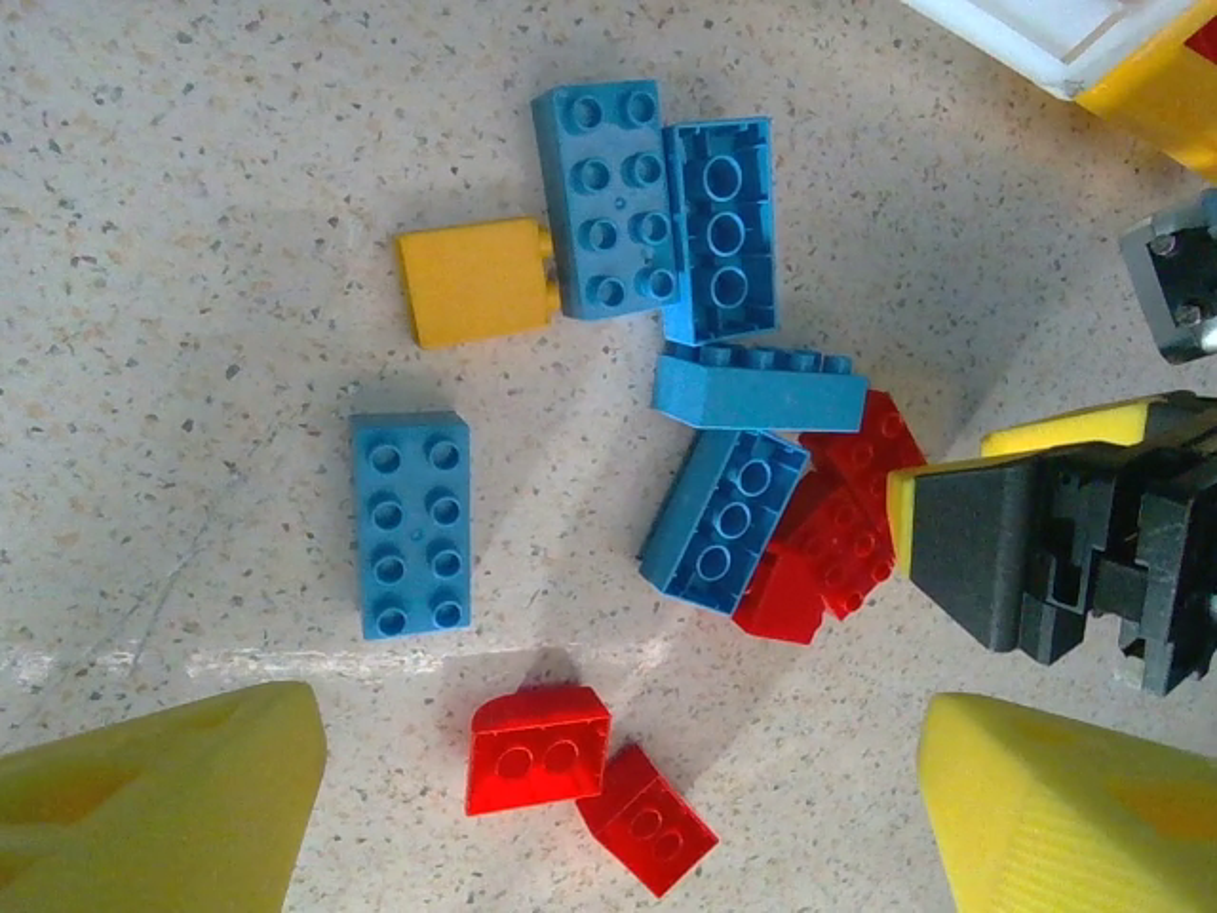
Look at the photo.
- Scanning the image like a line of Arabic text, which would you come to first, the long blue brick at (729, 495) or the yellow brick at (480, 284)?
1. the long blue brick
2. the yellow brick
- 1
- Shifting the yellow brick at (480, 284) which way, right or left in the camera view, would widen the horizontal gap between it and the long blue brick at (729, 495)?
1. right
2. left
- 2
